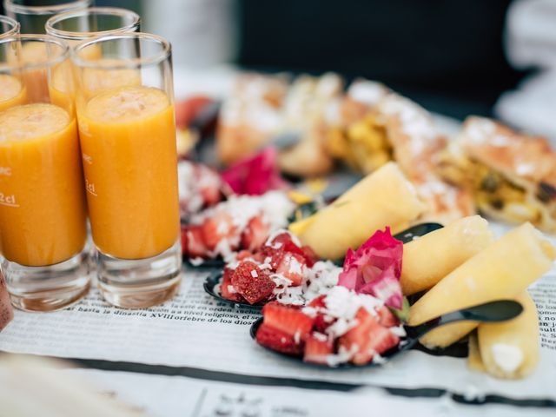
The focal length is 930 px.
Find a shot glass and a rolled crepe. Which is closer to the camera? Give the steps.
Shot glass: pixel (129, 166), depth ≈ 33.7 cm
Rolled crepe: pixel (363, 213), depth ≈ 37.0 cm
Compare the depths: 33.7 < 37.0
Closer to the camera: shot glass
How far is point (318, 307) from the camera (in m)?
0.335
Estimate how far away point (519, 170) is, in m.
0.455
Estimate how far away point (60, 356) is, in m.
0.341
